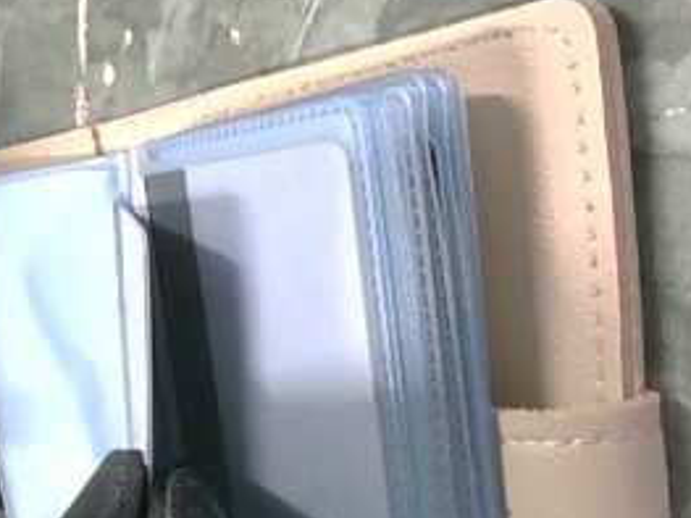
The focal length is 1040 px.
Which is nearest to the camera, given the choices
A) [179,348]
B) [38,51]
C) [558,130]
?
[558,130]

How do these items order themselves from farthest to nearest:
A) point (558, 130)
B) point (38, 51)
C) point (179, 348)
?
point (38, 51), point (179, 348), point (558, 130)

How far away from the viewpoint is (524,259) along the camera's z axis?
0.386 ft

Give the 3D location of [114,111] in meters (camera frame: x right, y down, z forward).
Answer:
(-0.041, -0.026, 0.181)

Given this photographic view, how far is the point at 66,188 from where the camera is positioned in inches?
6.98

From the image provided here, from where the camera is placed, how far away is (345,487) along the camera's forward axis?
128mm

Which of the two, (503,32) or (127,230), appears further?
(127,230)

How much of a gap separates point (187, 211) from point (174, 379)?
28mm

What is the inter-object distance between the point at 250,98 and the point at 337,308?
0.041 metres

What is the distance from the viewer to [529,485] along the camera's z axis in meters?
0.116

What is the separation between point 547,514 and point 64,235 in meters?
0.102

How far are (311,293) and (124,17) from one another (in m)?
0.072

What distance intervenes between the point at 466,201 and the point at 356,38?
32mm

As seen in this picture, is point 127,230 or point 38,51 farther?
point 38,51

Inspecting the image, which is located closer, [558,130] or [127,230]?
[558,130]

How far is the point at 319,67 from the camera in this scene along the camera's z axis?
141 millimetres

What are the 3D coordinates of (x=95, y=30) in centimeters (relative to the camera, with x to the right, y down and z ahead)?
(-4.4, -4.0, 18.1)

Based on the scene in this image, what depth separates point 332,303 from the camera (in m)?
0.125

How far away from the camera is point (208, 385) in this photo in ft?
0.491

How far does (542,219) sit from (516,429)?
0.077 feet

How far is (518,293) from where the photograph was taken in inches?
4.66

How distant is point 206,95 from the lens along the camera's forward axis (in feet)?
0.521

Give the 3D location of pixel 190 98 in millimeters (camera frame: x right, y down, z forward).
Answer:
(-24, -25, 162)
